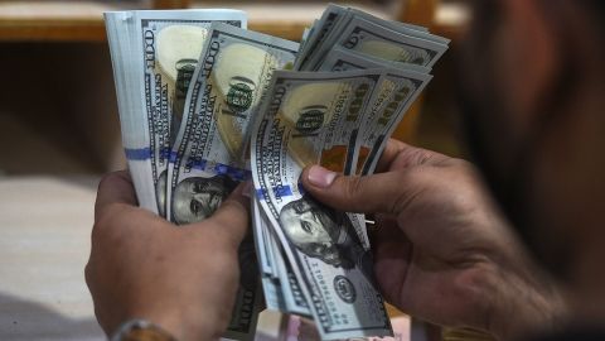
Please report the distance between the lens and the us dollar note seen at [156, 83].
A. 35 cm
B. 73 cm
B.
